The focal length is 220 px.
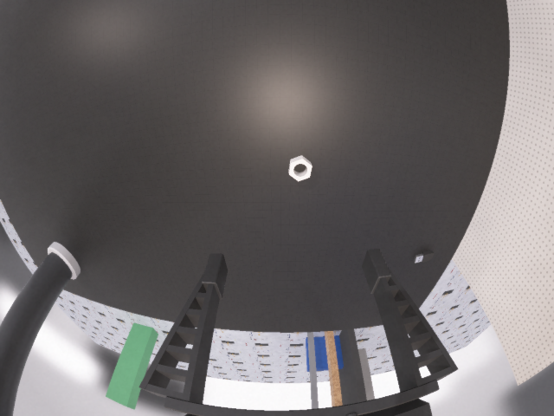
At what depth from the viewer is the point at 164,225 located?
0.808ft

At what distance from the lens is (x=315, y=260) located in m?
0.268

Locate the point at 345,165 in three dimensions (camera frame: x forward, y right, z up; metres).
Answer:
(0.202, 0.066, 0.041)

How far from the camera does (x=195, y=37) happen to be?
0.141m

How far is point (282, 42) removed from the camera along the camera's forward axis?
0.478 feet

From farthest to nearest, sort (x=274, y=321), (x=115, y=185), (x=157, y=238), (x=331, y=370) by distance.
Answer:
(x=331, y=370) > (x=274, y=321) > (x=157, y=238) > (x=115, y=185)

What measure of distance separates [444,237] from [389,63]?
239 millimetres

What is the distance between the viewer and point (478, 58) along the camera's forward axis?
0.125 metres

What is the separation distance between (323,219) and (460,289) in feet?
8.588

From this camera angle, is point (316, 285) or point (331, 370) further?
point (331, 370)

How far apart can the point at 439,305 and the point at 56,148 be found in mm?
2956

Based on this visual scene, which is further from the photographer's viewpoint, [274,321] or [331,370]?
[331,370]

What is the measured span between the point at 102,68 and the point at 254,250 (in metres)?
0.272

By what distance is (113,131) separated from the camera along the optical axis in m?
0.183

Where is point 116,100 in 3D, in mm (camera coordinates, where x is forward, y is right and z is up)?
(165, -164, 110)

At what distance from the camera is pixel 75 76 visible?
143 mm

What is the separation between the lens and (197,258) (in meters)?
0.273
